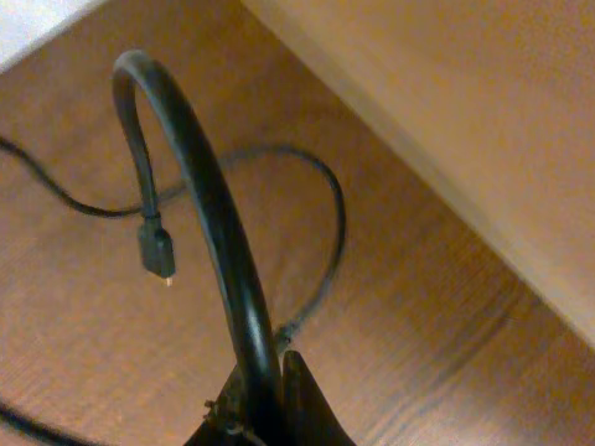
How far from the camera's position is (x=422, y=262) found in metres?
0.309

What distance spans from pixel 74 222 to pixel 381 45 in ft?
0.855

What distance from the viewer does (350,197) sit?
12.62 inches

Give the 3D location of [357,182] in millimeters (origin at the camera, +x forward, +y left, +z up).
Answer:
(324, -48, 32)

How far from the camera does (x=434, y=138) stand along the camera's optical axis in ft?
0.959

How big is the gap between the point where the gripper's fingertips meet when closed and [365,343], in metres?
0.210

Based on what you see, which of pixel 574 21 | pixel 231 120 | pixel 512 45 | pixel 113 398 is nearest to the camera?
pixel 574 21

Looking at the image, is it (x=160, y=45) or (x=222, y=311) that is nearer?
(x=222, y=311)

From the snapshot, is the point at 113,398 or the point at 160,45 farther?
the point at 160,45

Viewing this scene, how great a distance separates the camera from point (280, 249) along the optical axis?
0.307m

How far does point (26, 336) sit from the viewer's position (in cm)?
28.2

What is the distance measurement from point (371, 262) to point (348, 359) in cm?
7.3

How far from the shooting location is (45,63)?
342mm

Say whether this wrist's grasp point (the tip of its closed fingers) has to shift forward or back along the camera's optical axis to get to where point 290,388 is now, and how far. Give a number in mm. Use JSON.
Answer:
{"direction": "back", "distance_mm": 23}

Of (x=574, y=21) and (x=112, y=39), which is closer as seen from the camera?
(x=574, y=21)

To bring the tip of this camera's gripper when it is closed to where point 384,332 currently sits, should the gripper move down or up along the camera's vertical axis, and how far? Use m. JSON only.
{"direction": "down", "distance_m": 0.045}

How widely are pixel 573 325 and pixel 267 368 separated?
313 millimetres

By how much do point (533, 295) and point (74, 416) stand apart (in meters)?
0.341

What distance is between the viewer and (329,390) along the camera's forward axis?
0.282 m

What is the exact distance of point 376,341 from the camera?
0.959ft

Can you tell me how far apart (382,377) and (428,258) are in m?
0.094

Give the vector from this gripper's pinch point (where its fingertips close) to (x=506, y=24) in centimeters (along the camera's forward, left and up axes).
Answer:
(10.5, -10.7, 13.1)

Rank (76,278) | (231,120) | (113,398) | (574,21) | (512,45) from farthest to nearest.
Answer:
1. (231,120)
2. (76,278)
3. (113,398)
4. (512,45)
5. (574,21)

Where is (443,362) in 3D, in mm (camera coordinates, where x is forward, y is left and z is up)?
(291, -103, -99)

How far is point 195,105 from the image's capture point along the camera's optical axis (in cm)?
33.7

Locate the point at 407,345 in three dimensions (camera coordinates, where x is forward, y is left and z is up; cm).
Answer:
(29.3, -7.8, -8.8)

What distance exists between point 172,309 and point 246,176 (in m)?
0.116
